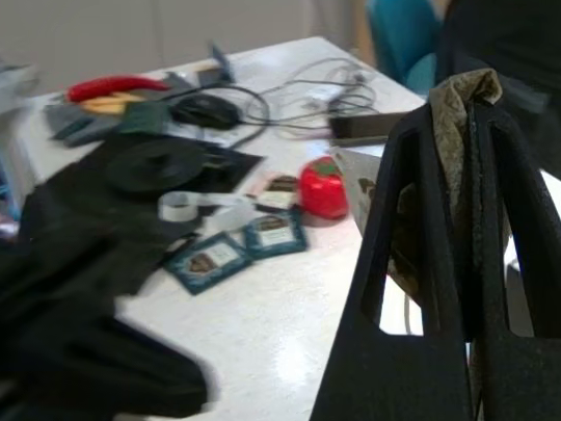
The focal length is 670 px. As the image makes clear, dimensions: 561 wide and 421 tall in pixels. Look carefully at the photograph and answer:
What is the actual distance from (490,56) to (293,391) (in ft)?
2.483

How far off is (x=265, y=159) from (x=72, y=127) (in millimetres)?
339

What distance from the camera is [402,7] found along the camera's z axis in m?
1.981

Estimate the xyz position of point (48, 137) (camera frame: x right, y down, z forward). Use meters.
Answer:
(-0.376, -0.122, 1.168)

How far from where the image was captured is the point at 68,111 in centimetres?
119.4

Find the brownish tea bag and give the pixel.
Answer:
(458, 85)

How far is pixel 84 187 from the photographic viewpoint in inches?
40.04

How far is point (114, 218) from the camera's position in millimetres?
933

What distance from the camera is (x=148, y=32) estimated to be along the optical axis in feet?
7.696

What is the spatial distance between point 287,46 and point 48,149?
559 millimetres

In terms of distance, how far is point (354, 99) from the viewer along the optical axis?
1181 mm

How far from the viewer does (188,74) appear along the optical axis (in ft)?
4.436

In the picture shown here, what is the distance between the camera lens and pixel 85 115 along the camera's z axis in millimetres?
1182

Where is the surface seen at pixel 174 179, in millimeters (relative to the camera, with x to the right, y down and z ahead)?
(-146, -45, 977)

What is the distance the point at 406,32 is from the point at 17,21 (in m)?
1.196
